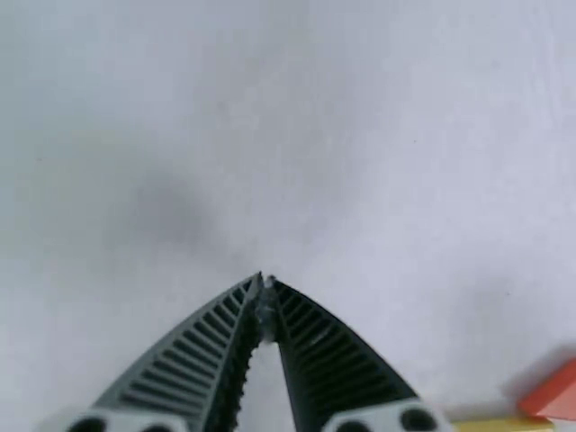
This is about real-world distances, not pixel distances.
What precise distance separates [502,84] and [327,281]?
10.6cm

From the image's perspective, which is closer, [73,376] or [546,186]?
[73,376]

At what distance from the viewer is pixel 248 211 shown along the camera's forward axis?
5.95 inches

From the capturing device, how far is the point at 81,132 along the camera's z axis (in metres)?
0.14

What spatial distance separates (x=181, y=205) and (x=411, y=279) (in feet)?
0.30

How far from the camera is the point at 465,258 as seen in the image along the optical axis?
6.43 inches

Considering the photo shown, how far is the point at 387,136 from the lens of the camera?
15.8 centimetres

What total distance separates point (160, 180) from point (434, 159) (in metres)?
0.10

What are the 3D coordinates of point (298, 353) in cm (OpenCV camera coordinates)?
(0.3, 3.3, 9.9)

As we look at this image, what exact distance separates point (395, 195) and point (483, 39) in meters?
0.07

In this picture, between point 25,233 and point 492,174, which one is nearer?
point 25,233

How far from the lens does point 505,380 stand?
0.17m

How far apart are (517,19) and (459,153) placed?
2.36 inches

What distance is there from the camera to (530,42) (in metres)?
0.17

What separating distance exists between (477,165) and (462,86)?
0.104 ft

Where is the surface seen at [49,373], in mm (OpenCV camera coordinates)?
(-84, 55, 143)

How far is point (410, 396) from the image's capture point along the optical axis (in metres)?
0.08

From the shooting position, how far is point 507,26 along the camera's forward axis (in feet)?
0.54

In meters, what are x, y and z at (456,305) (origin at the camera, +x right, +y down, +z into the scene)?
(0.068, 0.035, 0.163)

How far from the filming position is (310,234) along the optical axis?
154mm
